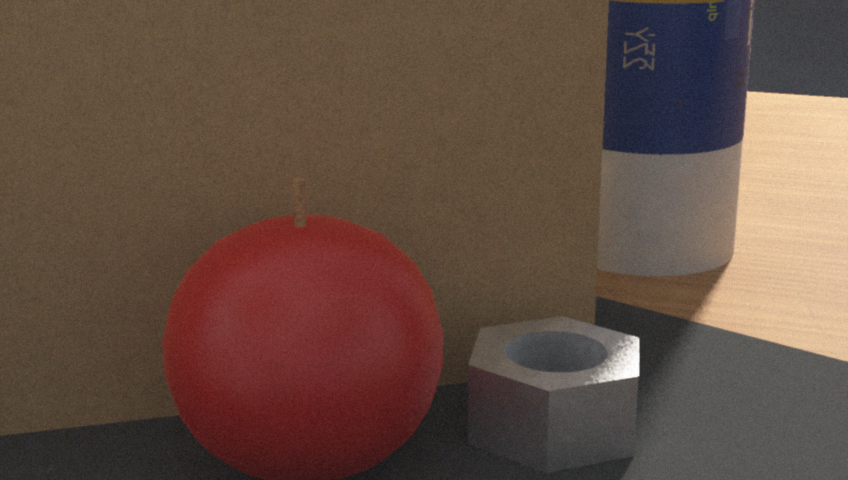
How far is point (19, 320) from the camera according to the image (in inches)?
11.80

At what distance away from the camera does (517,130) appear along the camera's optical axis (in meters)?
0.317

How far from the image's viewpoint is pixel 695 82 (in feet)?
1.291

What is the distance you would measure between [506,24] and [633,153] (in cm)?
10.7

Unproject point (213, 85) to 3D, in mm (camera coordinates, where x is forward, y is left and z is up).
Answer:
(294, 48, 35)

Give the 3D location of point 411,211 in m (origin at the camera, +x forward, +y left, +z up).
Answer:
(0.316, 0.003, 0.007)

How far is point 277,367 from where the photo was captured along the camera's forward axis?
0.838 ft

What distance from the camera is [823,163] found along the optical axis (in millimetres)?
542

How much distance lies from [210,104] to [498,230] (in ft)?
0.258

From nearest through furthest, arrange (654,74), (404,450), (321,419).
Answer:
(321,419) → (404,450) → (654,74)

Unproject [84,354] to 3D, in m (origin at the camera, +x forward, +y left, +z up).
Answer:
(0.306, 0.080, -0.027)

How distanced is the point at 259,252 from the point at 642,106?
0.170 m

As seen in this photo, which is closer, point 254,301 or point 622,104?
point 254,301

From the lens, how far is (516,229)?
12.80 inches

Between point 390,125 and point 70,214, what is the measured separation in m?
0.077

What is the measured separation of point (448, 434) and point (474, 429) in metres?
0.010

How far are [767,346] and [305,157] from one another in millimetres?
142

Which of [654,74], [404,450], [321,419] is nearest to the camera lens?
[321,419]

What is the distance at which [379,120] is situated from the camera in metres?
0.307

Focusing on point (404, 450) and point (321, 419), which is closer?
point (321, 419)

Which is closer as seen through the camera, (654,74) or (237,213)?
(237,213)

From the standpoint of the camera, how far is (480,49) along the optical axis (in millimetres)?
308

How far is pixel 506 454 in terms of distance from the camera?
295 millimetres
